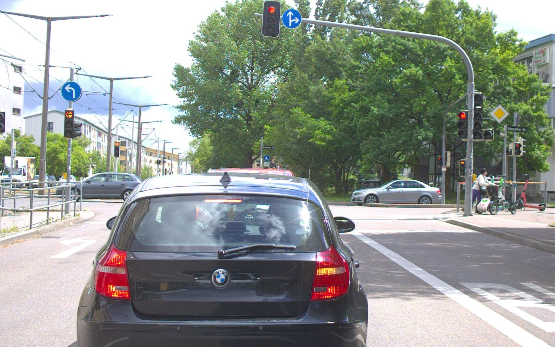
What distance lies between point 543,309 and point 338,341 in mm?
5876

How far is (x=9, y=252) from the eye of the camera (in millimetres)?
16615

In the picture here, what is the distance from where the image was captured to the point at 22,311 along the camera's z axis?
9.94m

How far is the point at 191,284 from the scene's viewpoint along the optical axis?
534cm

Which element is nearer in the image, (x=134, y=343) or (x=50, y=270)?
(x=134, y=343)

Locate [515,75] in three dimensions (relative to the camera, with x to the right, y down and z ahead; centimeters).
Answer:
(1383, -539, 5704)

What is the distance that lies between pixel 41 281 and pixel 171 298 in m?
7.78

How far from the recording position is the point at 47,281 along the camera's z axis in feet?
40.8

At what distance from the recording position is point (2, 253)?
16.5m

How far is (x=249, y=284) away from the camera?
17.5ft

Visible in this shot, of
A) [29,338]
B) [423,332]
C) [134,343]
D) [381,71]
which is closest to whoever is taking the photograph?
[134,343]

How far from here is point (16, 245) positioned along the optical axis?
17847 mm

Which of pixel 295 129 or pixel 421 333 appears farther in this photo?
pixel 295 129

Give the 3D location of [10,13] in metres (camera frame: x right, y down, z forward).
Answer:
(-14.12, -8.27, 52.79)

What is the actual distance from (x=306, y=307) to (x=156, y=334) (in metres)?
0.81

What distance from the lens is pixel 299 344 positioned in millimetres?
5248

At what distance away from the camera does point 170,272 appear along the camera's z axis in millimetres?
5294

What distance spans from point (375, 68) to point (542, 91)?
392 inches

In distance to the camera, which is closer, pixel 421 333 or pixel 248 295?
pixel 248 295

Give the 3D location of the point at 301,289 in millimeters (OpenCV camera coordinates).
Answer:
(140, 641, 5353)

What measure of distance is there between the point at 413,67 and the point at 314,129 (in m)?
8.48

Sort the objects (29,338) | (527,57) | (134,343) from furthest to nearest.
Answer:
(527,57) > (29,338) > (134,343)

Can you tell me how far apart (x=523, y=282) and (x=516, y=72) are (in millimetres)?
45162
